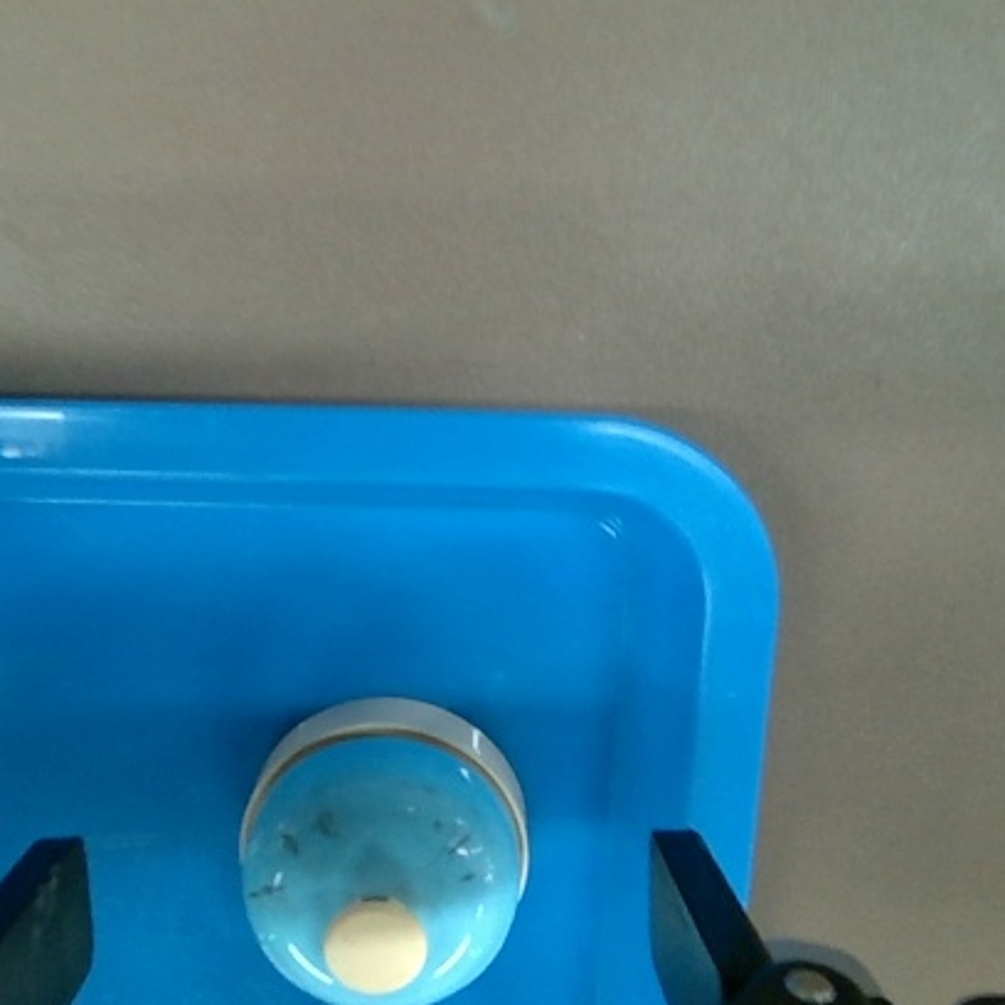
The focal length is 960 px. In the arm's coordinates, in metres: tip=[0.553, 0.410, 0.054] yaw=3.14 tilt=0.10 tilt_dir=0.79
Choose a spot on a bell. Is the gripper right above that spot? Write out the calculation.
Bell: at (380, 846)
Spot straight below the gripper: (385, 776)
Gap right in the picture ≈ 0.000 m
Gap up in the picture ≈ -0.011 m
Picture right, in the arm's axes = (cos(yaw), sin(yaw)) = (cos(3.14), sin(3.14)) = (-1.000, 0.002)
Picture up, in the arm's axes = (-sin(yaw), cos(yaw)) = (-0.002, -1.000)
Move = gap right · picture right + gap up · picture up = 0.000 · (-1.000, 0.002) + (-0.011) · (-0.002, -1.000) = (0.000, 0.011) m
Goal = tip + move = (0.553, 0.410) + (0.000, 0.011) = (0.553, 0.421) m
Length of the move = √(0.000² + 0.011²) = 0.011 m
Lined up (within 0.02 m)? 0.011 < 0.02, so yes
